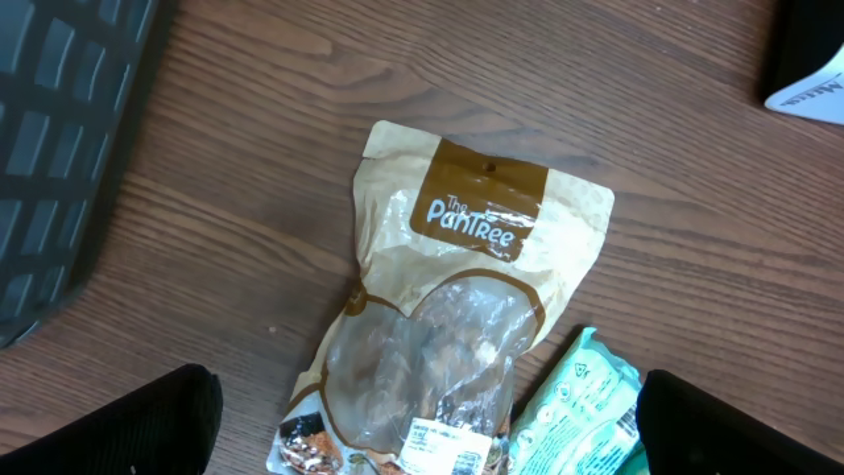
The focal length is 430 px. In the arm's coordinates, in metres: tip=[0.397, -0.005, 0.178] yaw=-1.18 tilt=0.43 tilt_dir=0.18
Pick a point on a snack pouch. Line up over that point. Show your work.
Snack pouch: at (482, 226)
Where the gripper would land: (396, 288)
Offset right in the image: about 0.050 m
Offset up in the image: about 0.036 m
Image right, in the arm's axes = (cos(yaw), sin(yaw)) = (cos(-1.18), sin(-1.18)) = (0.381, -0.925)
Image up, in the arm's axes = (-sin(yaw), cos(yaw)) = (0.925, 0.381)
Move = offset right * image right + offset up * image up = 0.050 * (0.381, -0.925) + 0.036 * (0.925, 0.381) = (0.052, -0.033) m
New position = tip + move = (0.397, -0.005) + (0.052, -0.033) = (0.449, -0.038) m
Length of the move = sqrt(0.052^2 + (-0.033)^2) = 0.062 m
Lined up already (within 0.02 m)? 0.062 >= 0.02, so no
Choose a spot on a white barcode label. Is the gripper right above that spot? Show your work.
White barcode label: at (443, 450)
Where the gripper would land: (396, 288)
Offset right in the image: about 0.029 m
Offset up in the image: about -0.095 m
Image right, in the arm's axes = (cos(yaw), sin(yaw)) = (cos(-1.18), sin(-1.18)) = (0.381, -0.925)
Image up, in the arm's axes = (-sin(yaw), cos(yaw)) = (0.925, 0.381)
Move = offset right * image right + offset up * image up = 0.029 * (0.381, -0.925) + (-0.095) * (0.925, 0.381) = (-0.077, -0.063) m
New position = tip + move = (0.397, -0.005) + (-0.077, -0.063) = (0.320, -0.068) m
Length of the move = sqrt((-0.077)^2 + (-0.063)^2) = 0.099 m
Lined up (within 0.02 m)? 0.099 >= 0.02, so no
